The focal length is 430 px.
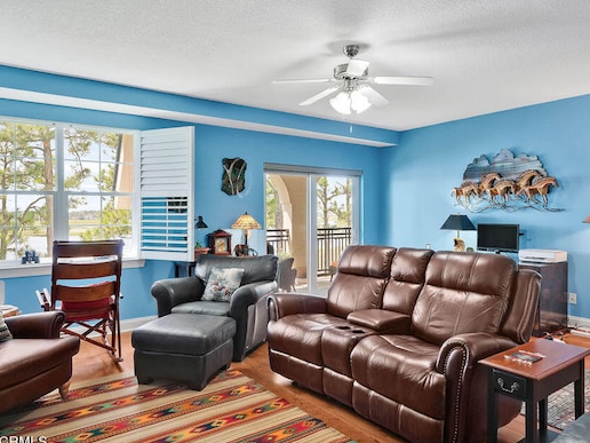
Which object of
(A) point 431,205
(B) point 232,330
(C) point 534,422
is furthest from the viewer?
(A) point 431,205

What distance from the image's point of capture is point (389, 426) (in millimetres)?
2474

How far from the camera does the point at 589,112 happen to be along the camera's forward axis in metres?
4.53

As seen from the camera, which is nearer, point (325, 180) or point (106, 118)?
point (106, 118)

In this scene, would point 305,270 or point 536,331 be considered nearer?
point 536,331

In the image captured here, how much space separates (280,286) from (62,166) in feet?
8.93

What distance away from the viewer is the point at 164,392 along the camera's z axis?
10.4 feet

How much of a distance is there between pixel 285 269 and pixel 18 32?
11.4 feet

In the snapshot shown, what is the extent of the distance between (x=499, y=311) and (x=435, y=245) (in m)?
3.70

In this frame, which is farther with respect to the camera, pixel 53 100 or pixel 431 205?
pixel 431 205

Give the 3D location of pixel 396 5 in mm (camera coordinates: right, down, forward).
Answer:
(609, -1299, 2552)

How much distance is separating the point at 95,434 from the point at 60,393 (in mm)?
687

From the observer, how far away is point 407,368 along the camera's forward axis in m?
2.35

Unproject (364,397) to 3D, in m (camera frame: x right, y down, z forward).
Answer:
(0.42, 1.08, 2.62)

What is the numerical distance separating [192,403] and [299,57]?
8.91ft

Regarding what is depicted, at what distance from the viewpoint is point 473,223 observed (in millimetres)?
5690

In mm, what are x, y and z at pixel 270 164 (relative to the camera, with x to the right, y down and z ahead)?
(-332, -779, 5836)

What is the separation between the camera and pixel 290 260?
5.36 meters

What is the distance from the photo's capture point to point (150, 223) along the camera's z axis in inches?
192

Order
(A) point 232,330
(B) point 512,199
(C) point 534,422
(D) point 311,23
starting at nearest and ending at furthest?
(C) point 534,422, (D) point 311,23, (A) point 232,330, (B) point 512,199

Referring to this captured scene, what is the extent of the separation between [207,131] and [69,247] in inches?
88.7

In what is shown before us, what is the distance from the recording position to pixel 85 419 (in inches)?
109

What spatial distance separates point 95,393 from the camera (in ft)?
10.4
